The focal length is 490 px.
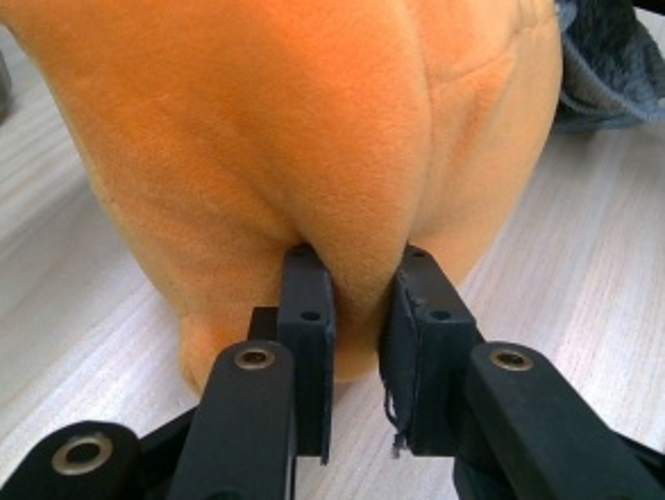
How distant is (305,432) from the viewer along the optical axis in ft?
0.25

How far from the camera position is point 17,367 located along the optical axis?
13.6cm

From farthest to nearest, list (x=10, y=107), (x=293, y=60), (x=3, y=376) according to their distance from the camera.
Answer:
(x=10, y=107) → (x=3, y=376) → (x=293, y=60)

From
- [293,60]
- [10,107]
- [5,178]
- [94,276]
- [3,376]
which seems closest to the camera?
[293,60]

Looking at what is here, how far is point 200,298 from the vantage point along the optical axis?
106 mm

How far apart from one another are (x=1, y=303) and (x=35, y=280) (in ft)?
0.04

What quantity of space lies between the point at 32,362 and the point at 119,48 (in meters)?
0.10

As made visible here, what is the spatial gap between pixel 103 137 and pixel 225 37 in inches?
1.13

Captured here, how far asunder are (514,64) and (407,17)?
4.5 centimetres

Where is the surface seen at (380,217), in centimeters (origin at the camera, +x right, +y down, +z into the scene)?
(0.8, -0.6, 8.4)

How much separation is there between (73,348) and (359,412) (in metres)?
0.09

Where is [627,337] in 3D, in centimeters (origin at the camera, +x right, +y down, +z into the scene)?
(9.6, 2.8, 16.3)

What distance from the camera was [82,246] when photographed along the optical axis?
163 mm

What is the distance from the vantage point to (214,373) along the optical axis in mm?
64

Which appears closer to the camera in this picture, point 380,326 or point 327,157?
point 327,157

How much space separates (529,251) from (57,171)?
17.9cm

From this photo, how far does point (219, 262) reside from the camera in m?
0.10

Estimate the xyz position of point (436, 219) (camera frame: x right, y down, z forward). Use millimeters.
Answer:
(22, -7, 106)

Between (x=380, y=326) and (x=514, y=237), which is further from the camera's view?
(x=514, y=237)

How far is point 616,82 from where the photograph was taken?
8.01 inches

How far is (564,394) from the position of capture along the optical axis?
0.06 meters

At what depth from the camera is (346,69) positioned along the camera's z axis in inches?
2.88

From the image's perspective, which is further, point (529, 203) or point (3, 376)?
point (529, 203)
